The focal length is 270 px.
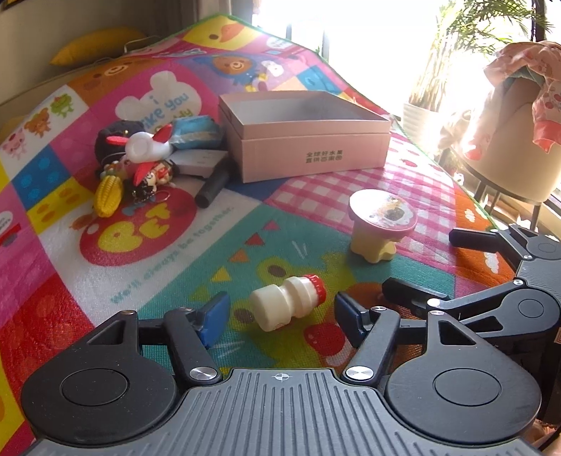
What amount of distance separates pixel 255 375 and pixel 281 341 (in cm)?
9.9

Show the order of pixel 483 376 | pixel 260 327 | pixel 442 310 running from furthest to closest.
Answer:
pixel 260 327, pixel 442 310, pixel 483 376

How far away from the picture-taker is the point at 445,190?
31.8 centimetres

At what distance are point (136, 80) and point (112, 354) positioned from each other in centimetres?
50.9

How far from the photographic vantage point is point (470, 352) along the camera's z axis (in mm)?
58

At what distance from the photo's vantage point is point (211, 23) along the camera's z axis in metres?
0.60

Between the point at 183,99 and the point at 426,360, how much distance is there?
1.664 ft

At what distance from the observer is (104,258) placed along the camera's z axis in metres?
0.20

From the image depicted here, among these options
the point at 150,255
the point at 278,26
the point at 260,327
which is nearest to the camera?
the point at 260,327

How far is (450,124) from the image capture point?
875 millimetres

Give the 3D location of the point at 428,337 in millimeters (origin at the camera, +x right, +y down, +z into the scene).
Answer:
(48, 36, 72)

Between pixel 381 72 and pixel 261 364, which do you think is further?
pixel 381 72

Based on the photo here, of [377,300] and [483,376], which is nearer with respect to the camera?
[483,376]

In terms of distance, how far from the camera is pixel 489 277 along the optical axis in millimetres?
189

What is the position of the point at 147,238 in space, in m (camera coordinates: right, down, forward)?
(-0.122, 0.010, 0.223)

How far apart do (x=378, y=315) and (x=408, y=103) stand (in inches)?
70.56

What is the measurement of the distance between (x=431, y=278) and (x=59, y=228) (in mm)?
389

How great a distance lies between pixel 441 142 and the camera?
969mm

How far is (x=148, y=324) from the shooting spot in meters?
0.08

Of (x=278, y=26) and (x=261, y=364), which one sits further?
(x=278, y=26)

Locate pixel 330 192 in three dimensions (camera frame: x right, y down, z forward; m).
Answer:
(0.055, -0.040, 0.289)

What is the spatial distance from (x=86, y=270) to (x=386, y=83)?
2.53m

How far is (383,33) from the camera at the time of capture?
69.63 inches
